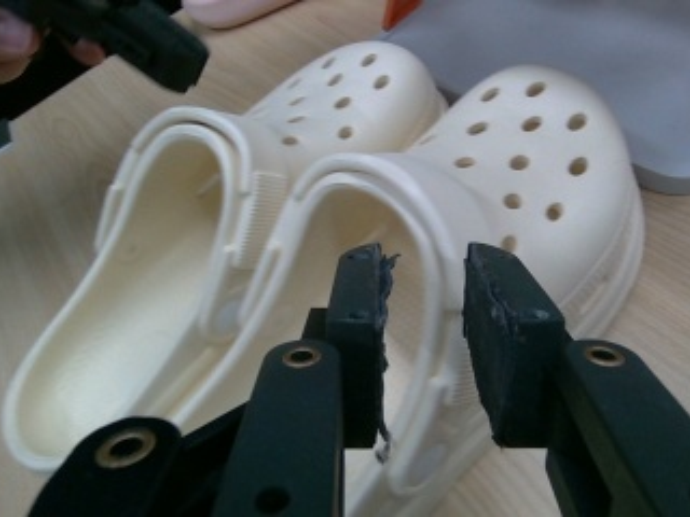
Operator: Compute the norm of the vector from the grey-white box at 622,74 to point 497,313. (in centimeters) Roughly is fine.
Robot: roughly 25 cm
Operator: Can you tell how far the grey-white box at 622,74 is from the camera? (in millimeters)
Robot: roughly 253 mm
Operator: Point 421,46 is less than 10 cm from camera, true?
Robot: no
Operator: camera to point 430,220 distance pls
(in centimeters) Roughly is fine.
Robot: roughly 11 cm
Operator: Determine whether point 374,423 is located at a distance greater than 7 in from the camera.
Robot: no
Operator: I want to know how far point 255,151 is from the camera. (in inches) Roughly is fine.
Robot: roughly 7 in
